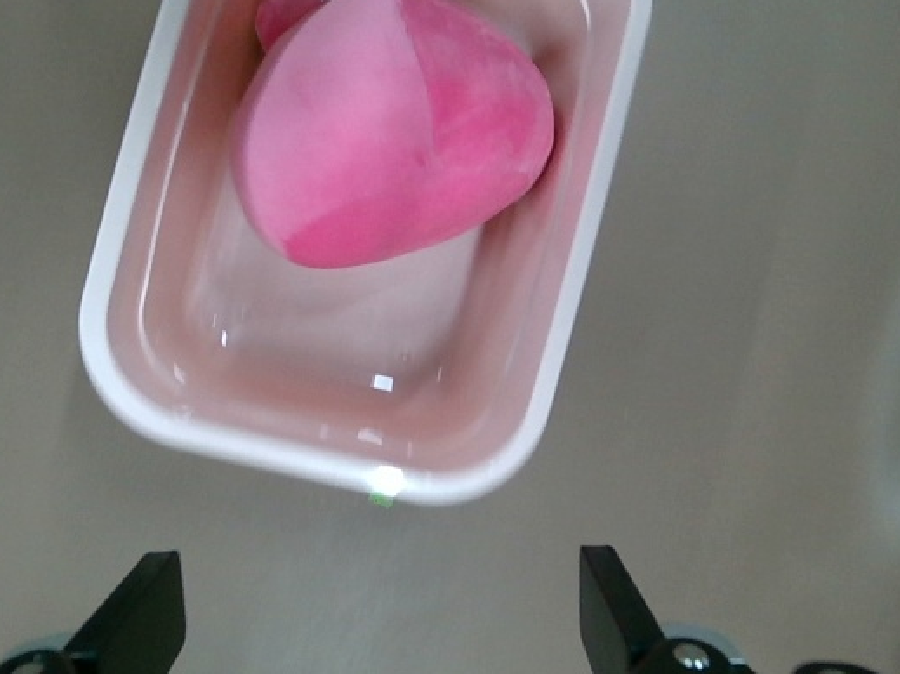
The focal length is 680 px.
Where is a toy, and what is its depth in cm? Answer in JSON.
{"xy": [388, 131], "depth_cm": 34.2}
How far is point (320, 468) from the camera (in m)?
0.334
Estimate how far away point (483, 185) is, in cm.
37.9
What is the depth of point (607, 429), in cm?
50.6
